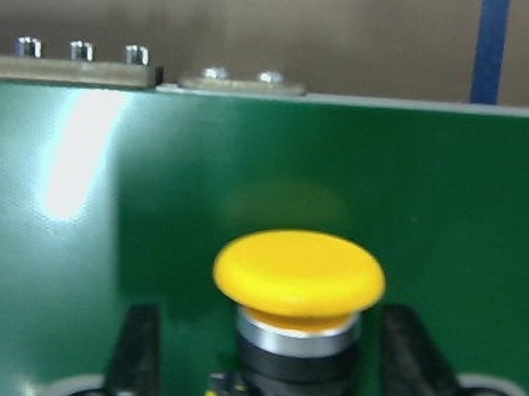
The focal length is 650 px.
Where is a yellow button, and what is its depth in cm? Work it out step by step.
Position in the image: (301, 276)
Edge pixels: (215, 279), (384, 279)
Size in the image = 384 - 215 = 169 px
Actual size ≈ 4.1 cm
Distance from the camera = focal length × actual size / size in the image = 650 × 4.1 / 169 = 15.8 cm
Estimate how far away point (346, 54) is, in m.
0.24
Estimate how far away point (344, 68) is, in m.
0.24
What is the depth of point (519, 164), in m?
0.17
